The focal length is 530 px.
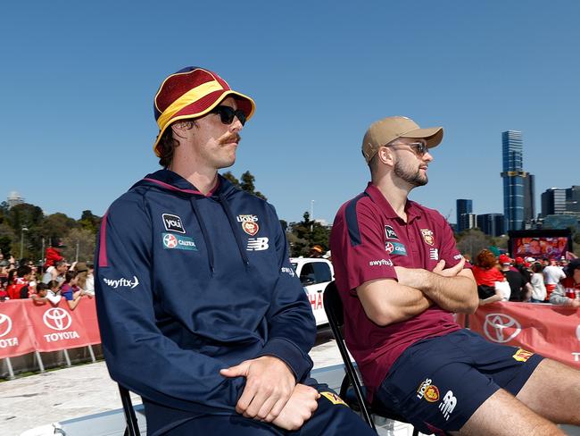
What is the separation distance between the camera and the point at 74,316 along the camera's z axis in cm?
1020

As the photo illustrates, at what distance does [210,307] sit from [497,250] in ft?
42.1

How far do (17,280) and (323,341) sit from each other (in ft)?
22.2

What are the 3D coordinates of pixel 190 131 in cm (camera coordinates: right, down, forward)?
(-44, -38, 236)

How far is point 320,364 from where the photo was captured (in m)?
8.97

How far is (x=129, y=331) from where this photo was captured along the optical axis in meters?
1.76

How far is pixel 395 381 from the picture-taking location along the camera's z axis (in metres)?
2.42

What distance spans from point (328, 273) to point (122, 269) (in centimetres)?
1136

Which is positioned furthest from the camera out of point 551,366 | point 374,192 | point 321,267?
point 321,267

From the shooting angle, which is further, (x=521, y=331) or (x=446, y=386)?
(x=521, y=331)

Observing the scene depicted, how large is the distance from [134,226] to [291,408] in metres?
0.86

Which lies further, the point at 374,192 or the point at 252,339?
the point at 374,192

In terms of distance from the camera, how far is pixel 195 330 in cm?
192

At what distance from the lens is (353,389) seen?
8.65 feet

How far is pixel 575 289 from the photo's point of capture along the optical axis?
753cm

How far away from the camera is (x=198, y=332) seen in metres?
1.91

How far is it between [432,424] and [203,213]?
1.33 meters

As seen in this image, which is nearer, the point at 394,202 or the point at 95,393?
the point at 394,202

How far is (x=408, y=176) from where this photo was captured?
3.04m

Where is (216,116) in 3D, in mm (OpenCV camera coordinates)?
(-323, -444, 2322)

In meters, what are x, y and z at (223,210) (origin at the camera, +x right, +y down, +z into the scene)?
(-0.28, -0.03, 2.26)

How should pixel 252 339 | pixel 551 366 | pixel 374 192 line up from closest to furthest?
pixel 252 339 < pixel 551 366 < pixel 374 192

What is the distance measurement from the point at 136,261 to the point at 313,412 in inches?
32.3
